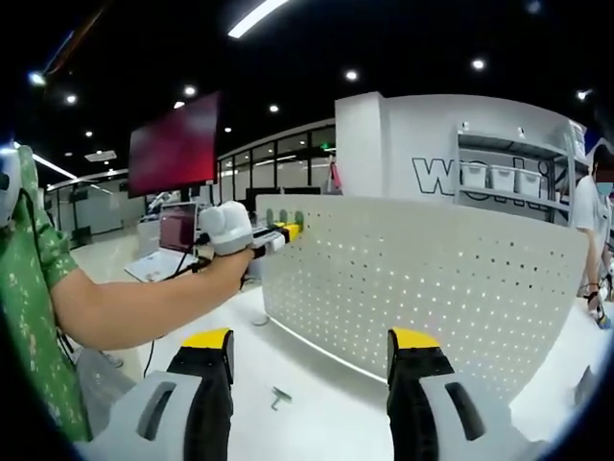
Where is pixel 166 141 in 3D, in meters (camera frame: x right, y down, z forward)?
(-0.583, -0.388, 0.598)

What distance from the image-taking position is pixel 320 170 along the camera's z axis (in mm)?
3823

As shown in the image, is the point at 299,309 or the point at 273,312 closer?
the point at 299,309

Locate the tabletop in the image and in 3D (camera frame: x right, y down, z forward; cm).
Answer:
(317,403), at (1.2, 32.2, 29.5)

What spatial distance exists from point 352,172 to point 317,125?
1.679m

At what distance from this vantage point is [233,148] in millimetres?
5077

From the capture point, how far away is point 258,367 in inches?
15.31

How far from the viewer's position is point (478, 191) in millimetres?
1414

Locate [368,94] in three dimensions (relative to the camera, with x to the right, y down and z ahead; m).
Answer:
(0.799, -1.962, 2.193)

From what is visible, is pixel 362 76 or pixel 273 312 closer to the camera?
pixel 273 312

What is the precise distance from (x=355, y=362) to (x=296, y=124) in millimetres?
4390

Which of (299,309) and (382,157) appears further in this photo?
(382,157)

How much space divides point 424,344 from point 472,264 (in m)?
0.208

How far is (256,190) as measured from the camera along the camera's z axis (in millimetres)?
2953

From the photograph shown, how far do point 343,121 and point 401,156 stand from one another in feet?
3.117

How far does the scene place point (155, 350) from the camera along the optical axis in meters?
0.367

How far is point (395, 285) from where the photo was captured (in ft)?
0.980

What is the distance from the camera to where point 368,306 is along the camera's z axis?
1.115ft
